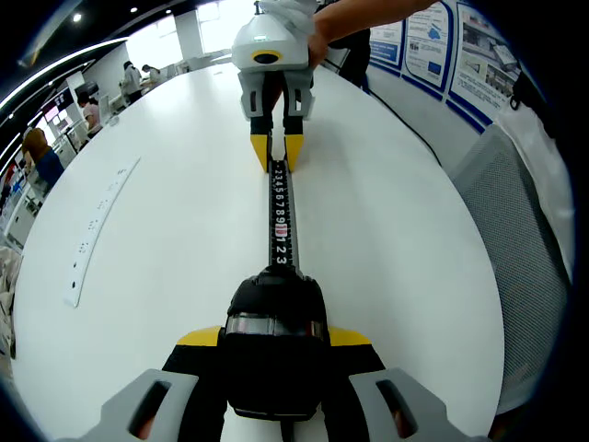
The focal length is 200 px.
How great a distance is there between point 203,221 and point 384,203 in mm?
207

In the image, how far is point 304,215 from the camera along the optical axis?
0.20m

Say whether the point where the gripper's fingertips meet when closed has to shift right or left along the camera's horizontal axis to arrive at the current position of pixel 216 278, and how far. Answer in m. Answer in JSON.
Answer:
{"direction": "left", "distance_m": 0.062}

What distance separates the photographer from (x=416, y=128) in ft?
3.75

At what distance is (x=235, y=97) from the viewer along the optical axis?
17.22 inches

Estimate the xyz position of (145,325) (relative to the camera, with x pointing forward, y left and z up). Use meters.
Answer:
(0.138, 0.130, -0.088)

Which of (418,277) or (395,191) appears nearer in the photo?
(418,277)

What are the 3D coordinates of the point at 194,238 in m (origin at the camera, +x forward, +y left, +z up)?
(0.189, 0.091, -0.004)

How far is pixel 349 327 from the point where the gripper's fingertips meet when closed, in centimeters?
5.8

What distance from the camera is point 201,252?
0.588ft

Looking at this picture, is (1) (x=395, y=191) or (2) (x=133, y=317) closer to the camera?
(2) (x=133, y=317)

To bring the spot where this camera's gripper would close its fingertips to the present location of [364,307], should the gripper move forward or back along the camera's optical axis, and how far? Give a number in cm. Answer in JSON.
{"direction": "forward", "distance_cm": 3.1}

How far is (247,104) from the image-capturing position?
7.59 inches

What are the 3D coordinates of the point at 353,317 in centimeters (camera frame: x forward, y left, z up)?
(14.2, -5.9, -6.9)

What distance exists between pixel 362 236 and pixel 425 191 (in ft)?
0.48

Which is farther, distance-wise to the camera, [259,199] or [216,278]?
[259,199]

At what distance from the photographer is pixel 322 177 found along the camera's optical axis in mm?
231

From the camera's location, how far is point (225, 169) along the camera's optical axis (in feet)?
0.81

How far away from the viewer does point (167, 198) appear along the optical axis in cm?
22.4

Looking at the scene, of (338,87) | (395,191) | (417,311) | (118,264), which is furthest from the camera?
(338,87)

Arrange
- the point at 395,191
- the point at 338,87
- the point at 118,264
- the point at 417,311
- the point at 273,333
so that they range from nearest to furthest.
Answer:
the point at 273,333 → the point at 417,311 → the point at 118,264 → the point at 395,191 → the point at 338,87

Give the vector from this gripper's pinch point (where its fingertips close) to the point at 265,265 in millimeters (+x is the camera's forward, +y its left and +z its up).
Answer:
(55, 18, 30)

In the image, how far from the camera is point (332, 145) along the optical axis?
10.68 inches

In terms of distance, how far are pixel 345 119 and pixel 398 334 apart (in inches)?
14.92

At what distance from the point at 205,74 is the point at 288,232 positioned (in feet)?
4.16

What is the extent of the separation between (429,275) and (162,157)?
430 mm

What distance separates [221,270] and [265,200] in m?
0.09
